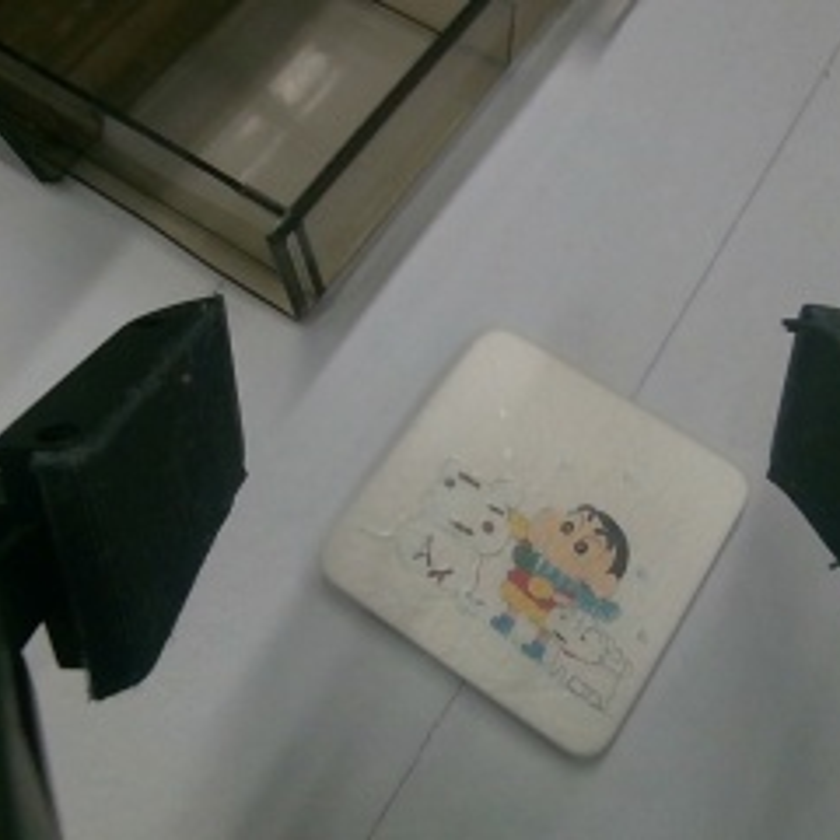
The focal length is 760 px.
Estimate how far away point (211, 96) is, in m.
0.175
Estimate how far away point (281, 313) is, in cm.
15.5
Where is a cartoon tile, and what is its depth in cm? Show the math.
Pixel: (533, 530)
Edges: (400, 442), (673, 624)
Size in pixels = √((673 − 400)² + (624 − 442)²) = 328 px
Actual size ≈ 5.8 cm
Distance = focal length × actual size ÷ size in pixels = 760 × 5.8 ÷ 328 = 13.4 cm
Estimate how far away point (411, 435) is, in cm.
14.2
